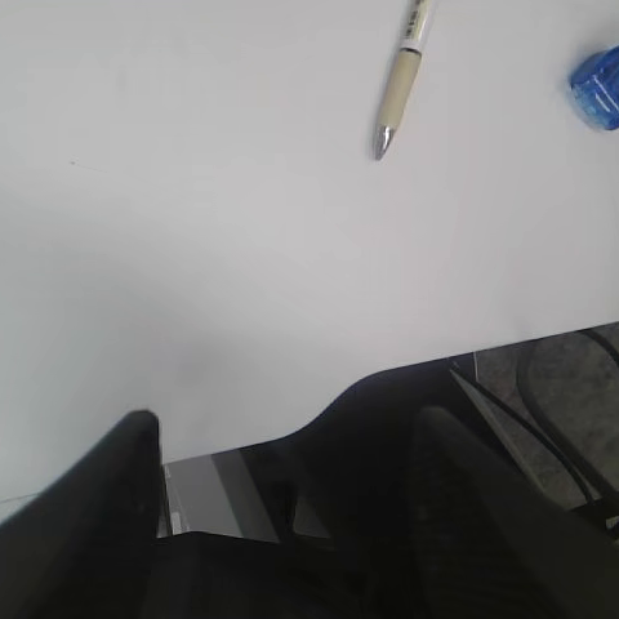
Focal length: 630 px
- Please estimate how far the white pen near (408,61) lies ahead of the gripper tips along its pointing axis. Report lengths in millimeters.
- 234 millimeters ahead.
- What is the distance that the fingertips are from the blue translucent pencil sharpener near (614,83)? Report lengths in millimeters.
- approx 310 millimeters
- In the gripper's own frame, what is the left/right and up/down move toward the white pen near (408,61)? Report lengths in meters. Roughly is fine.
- Shift 0.06 meters right and 0.06 meters up.
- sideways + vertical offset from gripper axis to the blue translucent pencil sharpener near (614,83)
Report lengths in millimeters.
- It's 174 millimeters right and 53 millimeters up.
